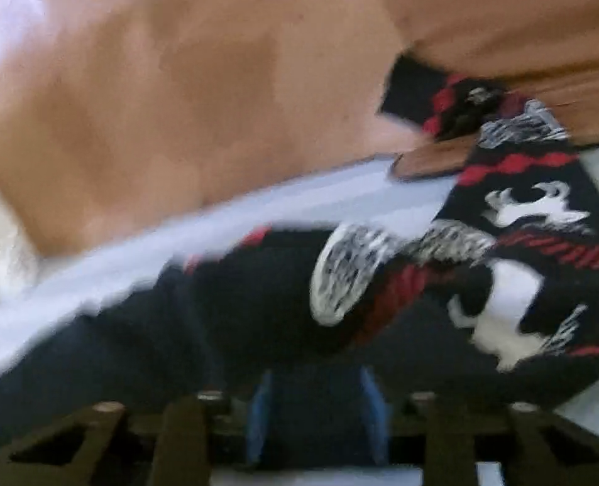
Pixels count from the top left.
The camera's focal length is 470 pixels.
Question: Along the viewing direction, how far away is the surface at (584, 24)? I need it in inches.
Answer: About 12.4 in.

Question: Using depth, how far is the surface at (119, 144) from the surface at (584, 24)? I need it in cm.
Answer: About 55.1 cm.

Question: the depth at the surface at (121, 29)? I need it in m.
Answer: About 0.487 m.

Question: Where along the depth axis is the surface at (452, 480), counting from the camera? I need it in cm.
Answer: About 6.1 cm.

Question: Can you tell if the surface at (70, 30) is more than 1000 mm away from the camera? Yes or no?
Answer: No.

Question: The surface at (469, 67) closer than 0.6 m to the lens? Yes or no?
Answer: Yes.

